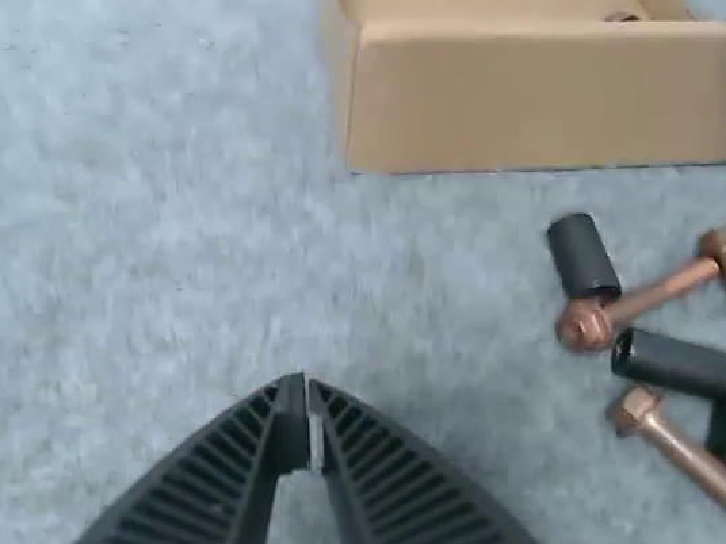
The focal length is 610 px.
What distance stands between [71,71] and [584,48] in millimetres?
226

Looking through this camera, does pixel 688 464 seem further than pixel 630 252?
No

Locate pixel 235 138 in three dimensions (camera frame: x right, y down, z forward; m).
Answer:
(-0.057, -0.059, 0.271)

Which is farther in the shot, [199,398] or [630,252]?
[630,252]

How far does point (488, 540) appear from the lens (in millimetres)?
81

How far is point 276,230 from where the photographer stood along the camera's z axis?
0.242m

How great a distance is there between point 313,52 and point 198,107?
2.76 inches

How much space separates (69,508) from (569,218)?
0.198 m

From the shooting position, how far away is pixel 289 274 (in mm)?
230

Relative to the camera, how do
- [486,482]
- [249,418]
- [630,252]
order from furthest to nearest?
[630,252], [486,482], [249,418]

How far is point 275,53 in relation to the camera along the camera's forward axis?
0.310 m

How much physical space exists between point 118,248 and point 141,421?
2.83 inches

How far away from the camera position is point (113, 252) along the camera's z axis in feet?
0.747

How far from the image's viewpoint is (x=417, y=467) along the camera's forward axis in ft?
0.313

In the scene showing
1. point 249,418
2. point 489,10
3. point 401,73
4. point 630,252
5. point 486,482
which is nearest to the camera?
point 249,418

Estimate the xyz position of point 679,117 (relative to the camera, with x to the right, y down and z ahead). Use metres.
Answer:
(0.129, -0.063, 0.257)

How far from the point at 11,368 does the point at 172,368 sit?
5.2cm

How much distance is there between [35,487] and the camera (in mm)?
176

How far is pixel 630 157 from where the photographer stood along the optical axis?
274 mm

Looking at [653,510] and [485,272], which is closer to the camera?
[653,510]

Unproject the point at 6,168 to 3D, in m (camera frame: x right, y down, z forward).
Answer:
(-0.146, -0.042, 0.248)

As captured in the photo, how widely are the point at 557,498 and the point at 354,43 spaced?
163 mm

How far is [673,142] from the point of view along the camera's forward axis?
0.885ft
